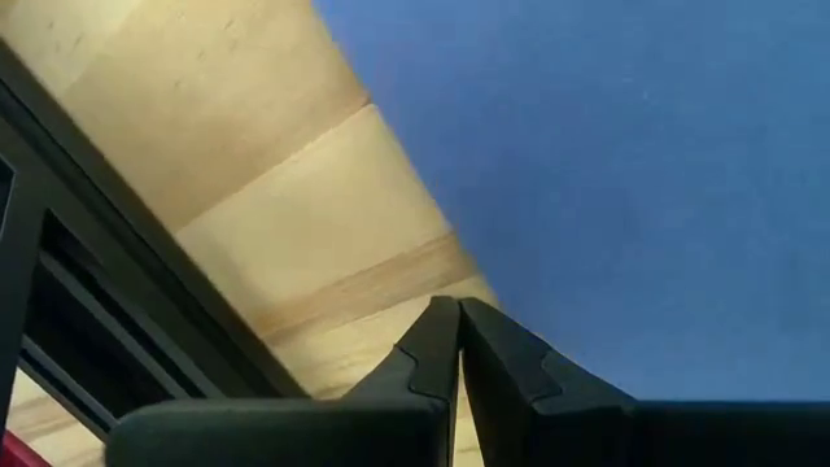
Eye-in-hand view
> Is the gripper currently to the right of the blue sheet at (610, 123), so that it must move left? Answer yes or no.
No
